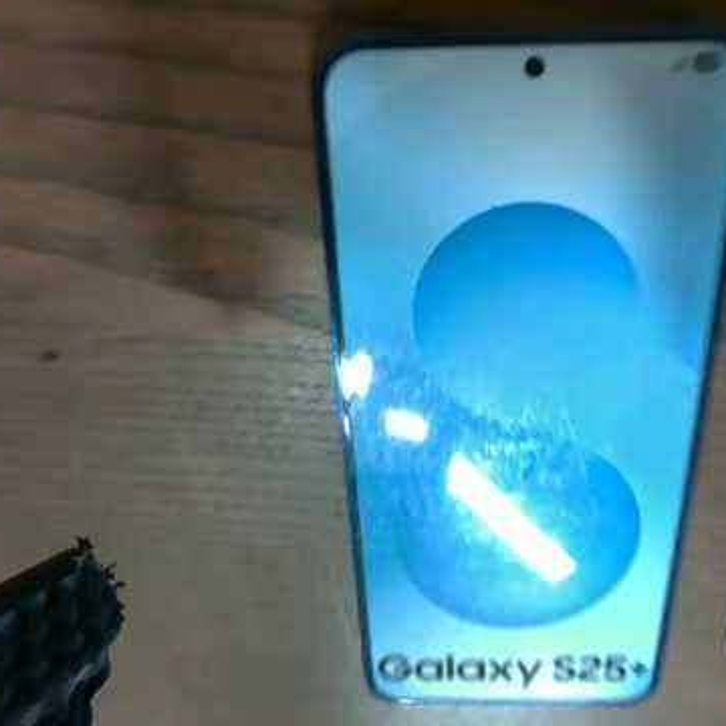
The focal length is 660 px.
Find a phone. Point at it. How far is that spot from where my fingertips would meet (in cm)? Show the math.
Where the fingertips would meet: at (421, 595), depth: about 9.5 cm
Phone: at (533, 154), depth: about 11.6 cm
Ahead = object depth - fingertip depth = 11.6 - 9.5 = 2.1 cm
Right of the fingertips: about 1.9 cm
Down from the fingertips: about -7.1 cm
Total distance = sqrt(ahead^2 + right^2 + down^2) = sqrt(2.1^2 + 1.9^2 + (-7.1)^2) = 7.6 cm
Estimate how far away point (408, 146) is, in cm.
11.6
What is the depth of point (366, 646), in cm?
16.5
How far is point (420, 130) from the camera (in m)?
0.12
